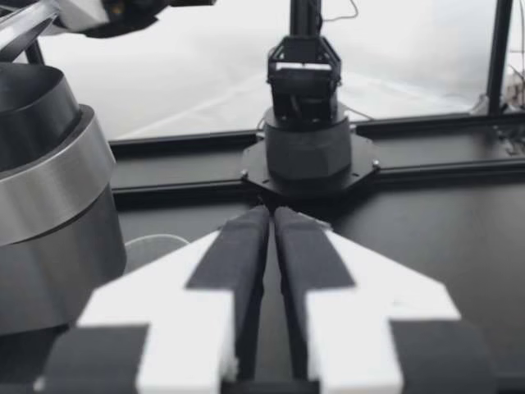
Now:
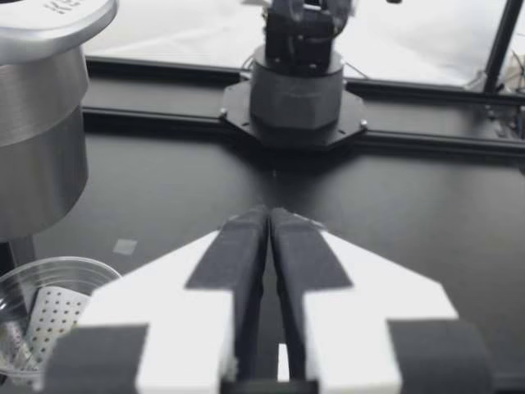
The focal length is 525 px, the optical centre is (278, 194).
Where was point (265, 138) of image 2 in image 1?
[285, 192]
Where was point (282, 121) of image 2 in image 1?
[299, 174]
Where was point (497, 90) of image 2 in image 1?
[502, 110]
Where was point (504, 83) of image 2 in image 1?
[507, 102]
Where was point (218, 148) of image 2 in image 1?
[244, 207]
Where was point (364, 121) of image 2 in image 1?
[376, 161]
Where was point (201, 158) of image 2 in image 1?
[229, 220]
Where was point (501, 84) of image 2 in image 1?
[505, 104]
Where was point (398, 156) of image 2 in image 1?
[414, 189]
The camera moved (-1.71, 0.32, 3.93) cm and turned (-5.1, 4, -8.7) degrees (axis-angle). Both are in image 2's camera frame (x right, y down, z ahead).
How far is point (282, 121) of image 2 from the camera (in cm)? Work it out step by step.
In image 1: (299, 174)
Lens distortion: small
Without the rotation = (299, 174) rotated by (5.1, -4, 8.7) degrees = (269, 128)
Disparity in x = 269 − 282 = -13 px
Pixels from centre = 269 − 278 = -9 px
Depth = (focal length × move right − pixels from centre × move ahead) ÷ disparity = (525 × (-1.71) − (-9) × 3.93) ÷ (-13) = (-897.75 − (-35.37)) ÷ (-13) = -862.38 ÷ (-13) = 66.3 cm
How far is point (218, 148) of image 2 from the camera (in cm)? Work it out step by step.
In image 1: (244, 207)
Lens distortion: small
Without the rotation = (244, 207) rotated by (5.1, -4, 8.7) degrees = (209, 152)
Disparity in x = 209 − 218 = -9 px, too small to triangulate
Depth ≈ 65.0 cm
